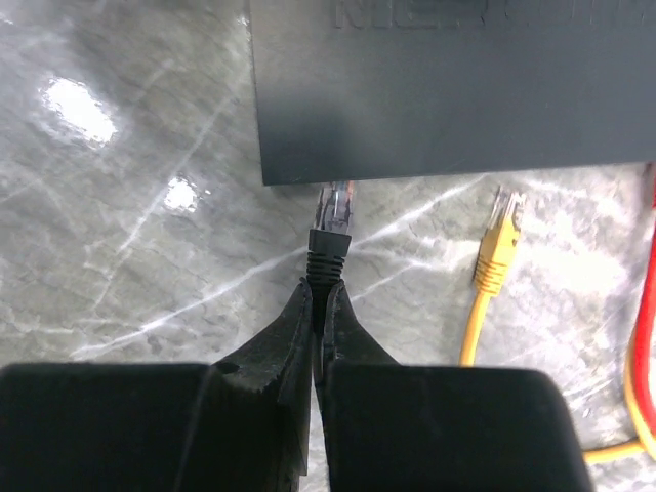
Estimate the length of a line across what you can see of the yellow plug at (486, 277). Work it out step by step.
Real size ≈ 1.1 cm
Opposite edges: (474, 274), (502, 282)
Apparent size = sqrt((502 - 474)^2 + (282 - 274)^2) = 29 px
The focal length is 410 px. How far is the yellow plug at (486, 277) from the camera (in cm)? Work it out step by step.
Distance = focal length * real size / apparent size = 410 * 1.1 / 29 = 15.6 cm
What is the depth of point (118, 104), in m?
0.135
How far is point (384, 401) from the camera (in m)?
0.033
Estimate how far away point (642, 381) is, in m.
0.197
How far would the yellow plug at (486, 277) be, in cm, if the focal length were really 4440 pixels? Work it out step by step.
Distance = focal length * real size / apparent size = 4440 * 1.1 / 29 = 168.4 cm
